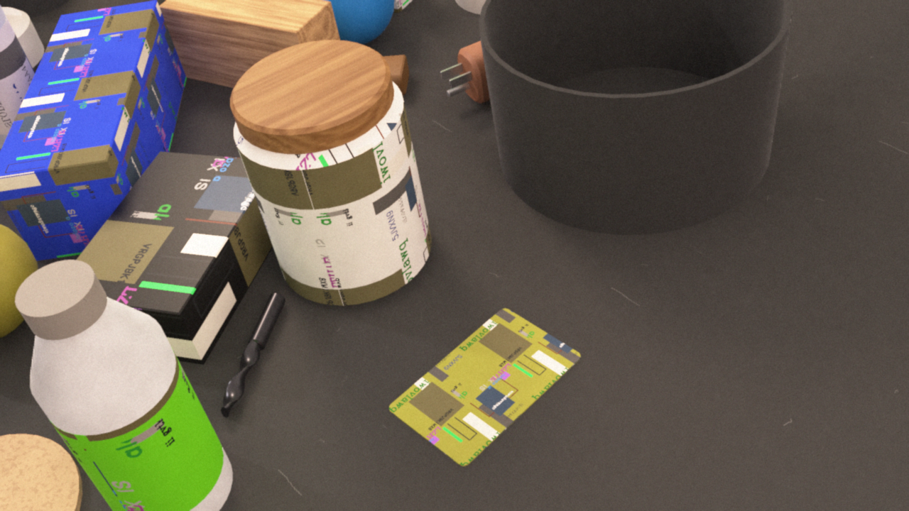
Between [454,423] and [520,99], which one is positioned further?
[520,99]

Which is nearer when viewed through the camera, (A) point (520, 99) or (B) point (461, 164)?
(A) point (520, 99)

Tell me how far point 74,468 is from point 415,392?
0.170m

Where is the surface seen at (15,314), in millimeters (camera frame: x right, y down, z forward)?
(-240, 32, 530)

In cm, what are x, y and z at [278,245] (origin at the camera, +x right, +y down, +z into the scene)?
(-9.4, -0.5, 51.5)

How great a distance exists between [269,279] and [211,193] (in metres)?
0.059

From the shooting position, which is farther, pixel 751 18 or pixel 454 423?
pixel 751 18

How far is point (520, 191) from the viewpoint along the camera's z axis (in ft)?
1.885

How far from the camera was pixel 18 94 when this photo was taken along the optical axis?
66.4cm

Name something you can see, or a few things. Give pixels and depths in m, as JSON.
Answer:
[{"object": "box", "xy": [89, 125], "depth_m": 0.577}]

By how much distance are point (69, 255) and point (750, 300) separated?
40.1 centimetres

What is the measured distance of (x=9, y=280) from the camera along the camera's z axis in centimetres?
52.1

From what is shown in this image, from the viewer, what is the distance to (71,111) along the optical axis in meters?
0.590

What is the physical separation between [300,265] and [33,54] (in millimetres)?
389

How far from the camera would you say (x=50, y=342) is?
36.8 centimetres

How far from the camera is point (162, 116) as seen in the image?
0.658 meters

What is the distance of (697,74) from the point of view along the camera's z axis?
0.638 metres

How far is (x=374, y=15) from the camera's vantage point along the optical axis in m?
0.693
